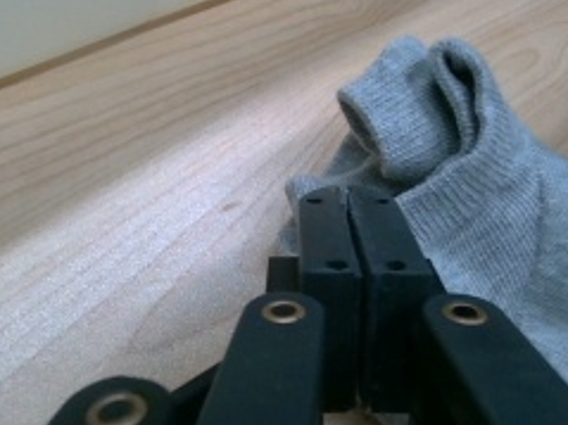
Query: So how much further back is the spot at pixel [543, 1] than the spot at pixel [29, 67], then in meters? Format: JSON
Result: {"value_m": 0.111}
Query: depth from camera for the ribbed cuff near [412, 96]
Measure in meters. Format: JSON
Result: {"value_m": 0.097}
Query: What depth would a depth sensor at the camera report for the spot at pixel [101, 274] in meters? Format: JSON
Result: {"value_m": 0.112}
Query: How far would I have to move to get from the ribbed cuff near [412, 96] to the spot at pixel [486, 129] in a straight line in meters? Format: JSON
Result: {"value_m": 0.015}
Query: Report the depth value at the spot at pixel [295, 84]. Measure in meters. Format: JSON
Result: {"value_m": 0.164}
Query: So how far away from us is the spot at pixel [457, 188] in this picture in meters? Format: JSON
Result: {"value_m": 0.100}
